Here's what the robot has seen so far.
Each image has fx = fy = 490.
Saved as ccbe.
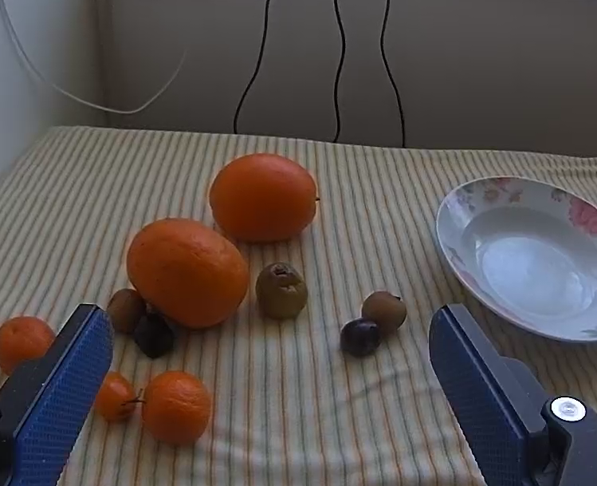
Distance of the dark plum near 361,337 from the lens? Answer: 28.1 cm
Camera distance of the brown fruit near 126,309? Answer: 28.0 cm
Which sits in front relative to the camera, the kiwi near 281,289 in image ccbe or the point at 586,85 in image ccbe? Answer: the kiwi near 281,289 in image ccbe
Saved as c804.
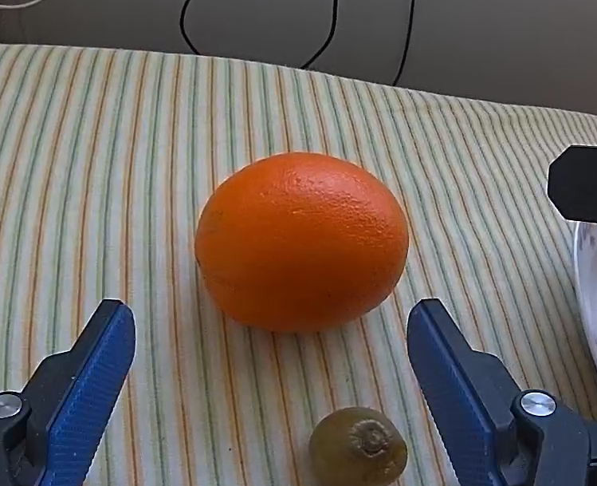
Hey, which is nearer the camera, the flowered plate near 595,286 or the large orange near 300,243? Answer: the large orange
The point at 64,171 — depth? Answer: 19.6 cm
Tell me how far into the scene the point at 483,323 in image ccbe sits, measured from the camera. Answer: 31.5 cm
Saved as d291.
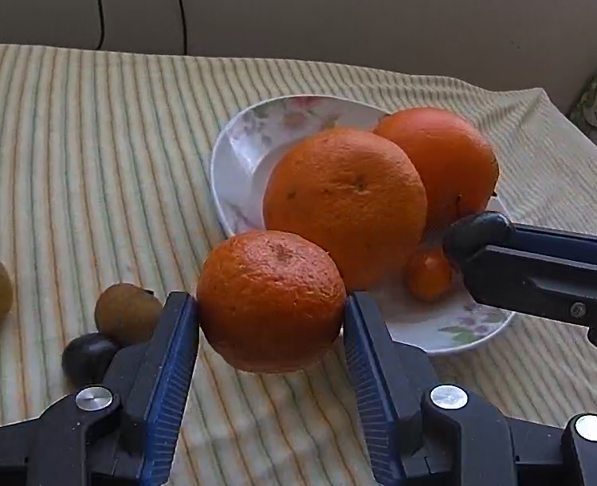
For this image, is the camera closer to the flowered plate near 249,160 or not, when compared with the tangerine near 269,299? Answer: no
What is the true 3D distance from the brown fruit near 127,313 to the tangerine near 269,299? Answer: 8.6 cm
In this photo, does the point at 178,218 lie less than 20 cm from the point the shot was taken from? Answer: no
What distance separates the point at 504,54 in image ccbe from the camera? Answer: 57.8 cm
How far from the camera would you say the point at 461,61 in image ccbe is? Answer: 58.6 cm
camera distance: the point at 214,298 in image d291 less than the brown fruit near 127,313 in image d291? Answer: yes
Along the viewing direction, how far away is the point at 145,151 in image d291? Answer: 26.3 cm
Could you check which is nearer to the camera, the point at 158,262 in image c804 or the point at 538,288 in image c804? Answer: the point at 158,262 in image c804
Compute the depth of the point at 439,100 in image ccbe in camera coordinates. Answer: 62.3 cm
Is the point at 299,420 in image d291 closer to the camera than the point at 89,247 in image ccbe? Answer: yes
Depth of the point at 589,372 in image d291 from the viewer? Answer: 25.5 cm
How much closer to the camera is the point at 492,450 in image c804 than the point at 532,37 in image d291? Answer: 60.6 cm
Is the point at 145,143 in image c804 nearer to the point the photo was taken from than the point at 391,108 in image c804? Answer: yes
